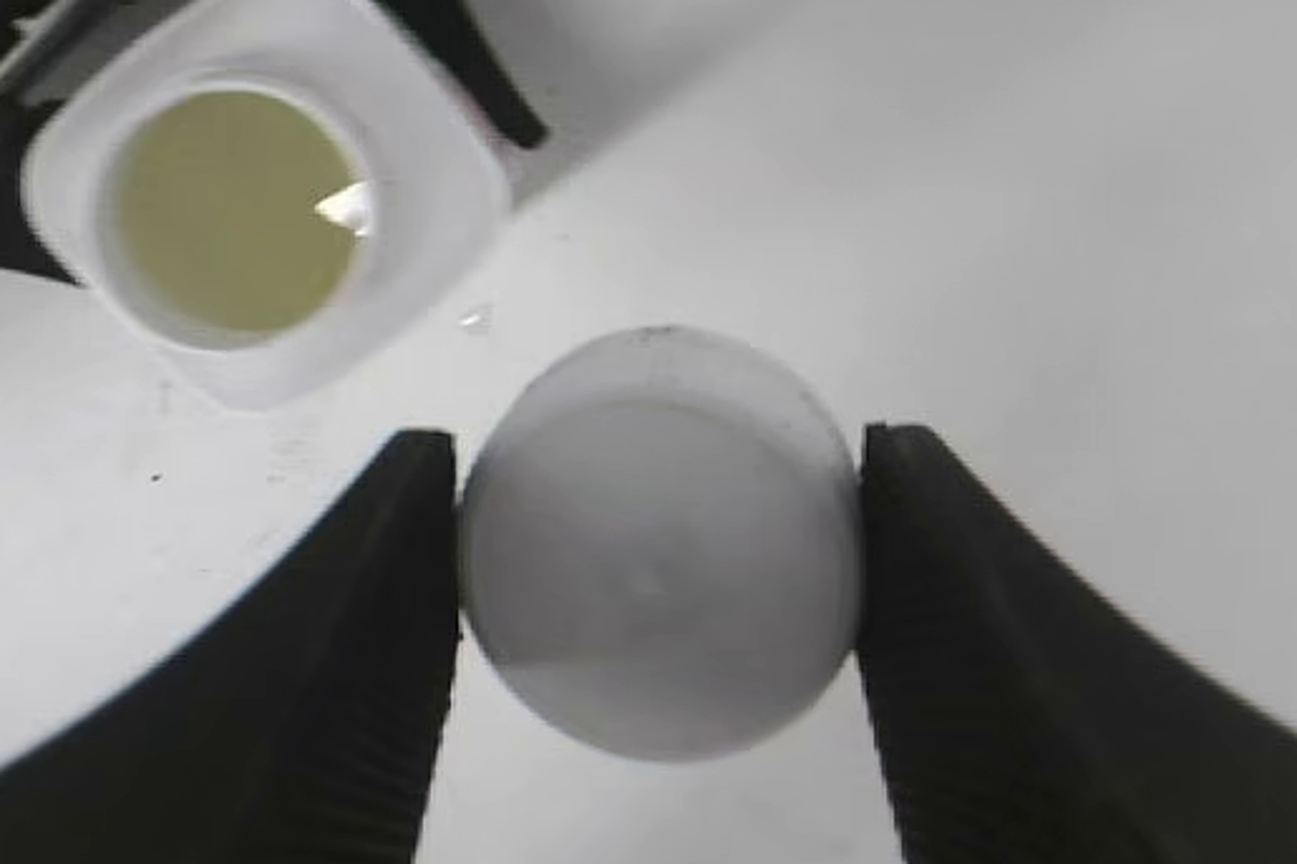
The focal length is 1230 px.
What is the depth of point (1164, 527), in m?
0.297
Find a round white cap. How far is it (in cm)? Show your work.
Pixel: (658, 575)
Endpoints: (653, 329), (666, 762)
Size in the image = sqrt((666 - 653)^2 + (762 - 329)^2) = 433 px
True size: about 4.0 cm
Distance from the camera = focal length * true size / size in the image = 1230 * 4.0 / 433 = 11.4 cm
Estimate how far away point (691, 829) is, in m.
0.308
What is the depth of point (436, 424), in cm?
28.8
